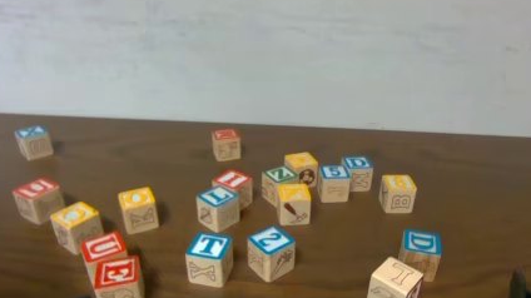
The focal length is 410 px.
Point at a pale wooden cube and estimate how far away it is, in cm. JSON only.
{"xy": [396, 281], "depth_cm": 30.5}
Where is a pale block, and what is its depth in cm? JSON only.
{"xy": [209, 254], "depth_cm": 31.8}
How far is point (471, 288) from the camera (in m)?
0.34
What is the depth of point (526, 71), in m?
0.59
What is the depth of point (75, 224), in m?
0.34
